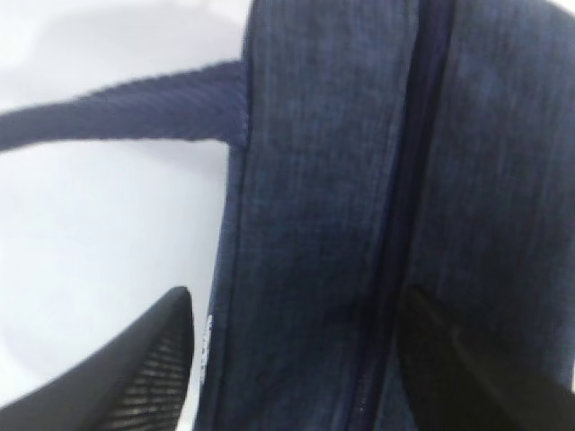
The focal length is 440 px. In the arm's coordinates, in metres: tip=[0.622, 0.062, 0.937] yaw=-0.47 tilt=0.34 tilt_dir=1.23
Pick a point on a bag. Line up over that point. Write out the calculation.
Bag: pixel (392, 87)
Spot straight below the gripper: (297, 331)
Gap right in the image ≈ 0.022 m
Gap up in the image ≈ 0.064 m
Image right, in the arm's axes = (cos(yaw), sin(yaw)) = (cos(-0.47), sin(-0.47)) = (0.892, -0.453)
Image up, in the arm's axes = (-sin(yaw), cos(yaw)) = (0.453, 0.892)
Move = gap right * image right + gap up * image up = 0.022 * (0.892, -0.453) + 0.064 * (0.453, 0.892) = (0.049, 0.047) m
Target = tip + move = (0.622, 0.062) + (0.049, 0.047) = (0.671, 0.109) m
Length of the move = sqrt(0.049^2 + 0.047^2) = 0.068 m
Already lined up (within 0.02 m)? 0.068 >= 0.02, so no
